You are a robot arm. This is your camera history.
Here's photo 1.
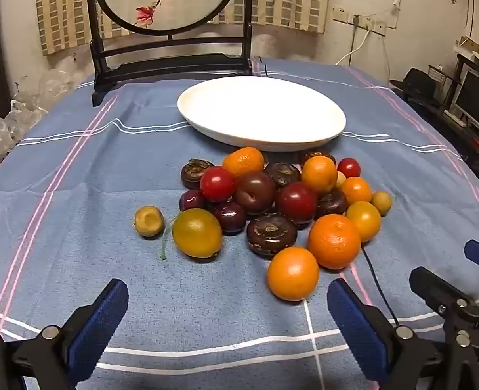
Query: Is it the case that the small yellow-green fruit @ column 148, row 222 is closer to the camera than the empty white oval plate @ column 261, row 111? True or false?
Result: True
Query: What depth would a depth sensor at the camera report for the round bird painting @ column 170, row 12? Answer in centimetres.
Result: 40.1 centimeters
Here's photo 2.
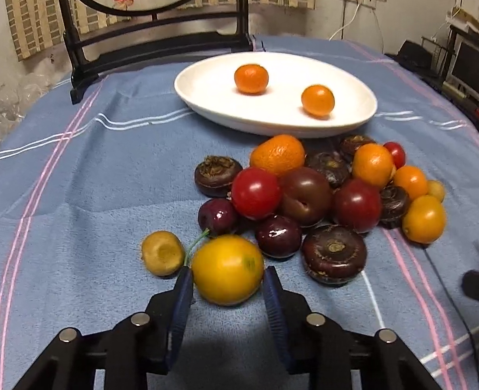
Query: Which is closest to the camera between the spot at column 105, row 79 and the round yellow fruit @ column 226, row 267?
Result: The round yellow fruit @ column 226, row 267
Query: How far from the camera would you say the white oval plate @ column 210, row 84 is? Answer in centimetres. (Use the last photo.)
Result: 32.1 centimeters
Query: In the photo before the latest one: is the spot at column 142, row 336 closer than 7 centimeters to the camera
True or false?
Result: False
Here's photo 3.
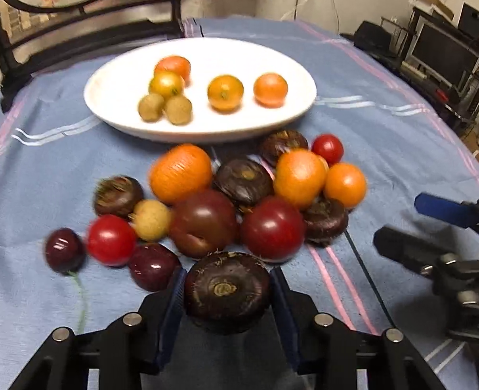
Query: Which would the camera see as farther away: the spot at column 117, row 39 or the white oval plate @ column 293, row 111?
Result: The spot at column 117, row 39
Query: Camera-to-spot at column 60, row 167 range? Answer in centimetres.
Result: 17.9 centimeters
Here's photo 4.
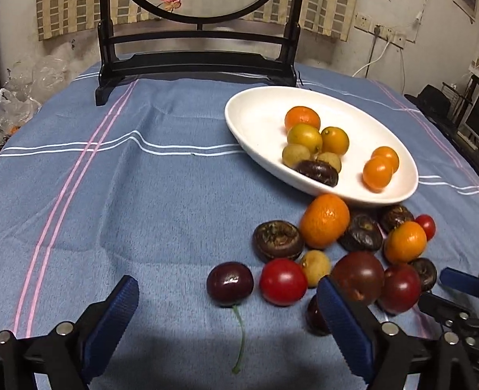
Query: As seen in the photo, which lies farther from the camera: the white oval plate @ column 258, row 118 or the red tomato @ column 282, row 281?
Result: The white oval plate
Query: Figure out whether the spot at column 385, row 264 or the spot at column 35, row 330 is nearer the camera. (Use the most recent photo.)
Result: The spot at column 35, row 330
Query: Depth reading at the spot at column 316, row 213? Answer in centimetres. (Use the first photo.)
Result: 22.1 centimeters
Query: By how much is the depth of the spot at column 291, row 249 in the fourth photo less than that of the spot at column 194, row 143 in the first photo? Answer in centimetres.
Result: 14.5 centimeters
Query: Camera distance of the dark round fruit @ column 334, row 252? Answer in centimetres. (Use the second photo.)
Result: 13.4 centimeters
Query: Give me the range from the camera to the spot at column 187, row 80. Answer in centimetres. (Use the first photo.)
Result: 51.4 centimeters
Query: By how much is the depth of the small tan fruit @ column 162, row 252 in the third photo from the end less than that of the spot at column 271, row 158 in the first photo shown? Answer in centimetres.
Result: 16.3 centimeters
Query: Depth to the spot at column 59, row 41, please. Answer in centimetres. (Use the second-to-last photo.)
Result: 70.0 centimeters
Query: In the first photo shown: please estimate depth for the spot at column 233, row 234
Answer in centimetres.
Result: 21.2 centimeters
